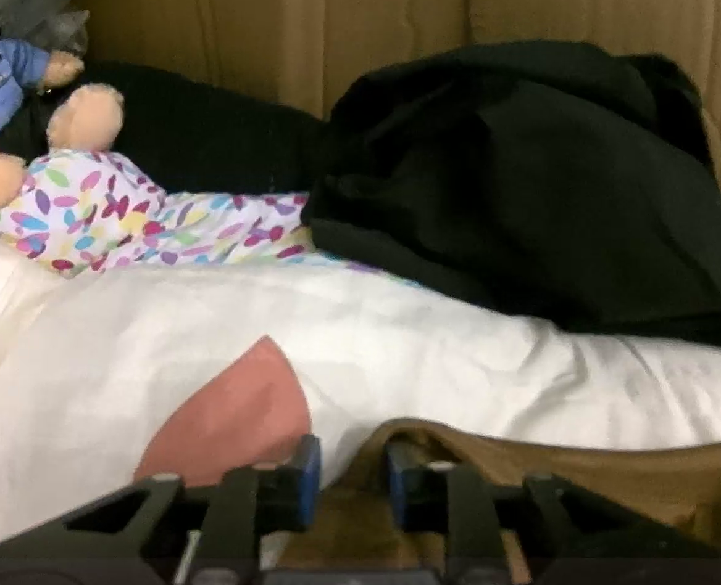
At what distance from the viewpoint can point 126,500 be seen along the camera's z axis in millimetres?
79

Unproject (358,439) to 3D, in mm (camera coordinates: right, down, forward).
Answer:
(-1, 60, 179)

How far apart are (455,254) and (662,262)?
0.359ft

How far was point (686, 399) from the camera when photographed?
19.4cm

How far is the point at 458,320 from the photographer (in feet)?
0.756

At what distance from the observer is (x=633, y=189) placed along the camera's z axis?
0.193 meters

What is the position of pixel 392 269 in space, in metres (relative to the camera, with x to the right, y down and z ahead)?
(0.018, -0.013, 0.250)

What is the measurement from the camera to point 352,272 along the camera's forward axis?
236 mm

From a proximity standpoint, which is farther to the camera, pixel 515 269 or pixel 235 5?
pixel 235 5

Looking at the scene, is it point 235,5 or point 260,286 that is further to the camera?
point 235,5

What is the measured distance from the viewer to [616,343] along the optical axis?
0.225 metres

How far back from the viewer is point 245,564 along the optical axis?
5.9cm

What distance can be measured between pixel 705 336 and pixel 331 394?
20.6 cm

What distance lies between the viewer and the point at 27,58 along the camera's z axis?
0.963 ft

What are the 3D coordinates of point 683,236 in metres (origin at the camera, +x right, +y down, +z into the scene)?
(0.164, -0.033, 0.189)

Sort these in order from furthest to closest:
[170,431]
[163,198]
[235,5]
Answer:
[163,198] → [235,5] → [170,431]

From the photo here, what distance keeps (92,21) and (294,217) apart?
31.0cm

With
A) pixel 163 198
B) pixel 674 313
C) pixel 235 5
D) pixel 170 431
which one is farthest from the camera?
pixel 163 198

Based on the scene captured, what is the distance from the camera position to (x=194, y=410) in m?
0.178

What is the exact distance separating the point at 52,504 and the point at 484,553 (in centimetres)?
18.9

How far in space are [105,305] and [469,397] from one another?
0.189 m

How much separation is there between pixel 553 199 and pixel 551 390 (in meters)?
0.095
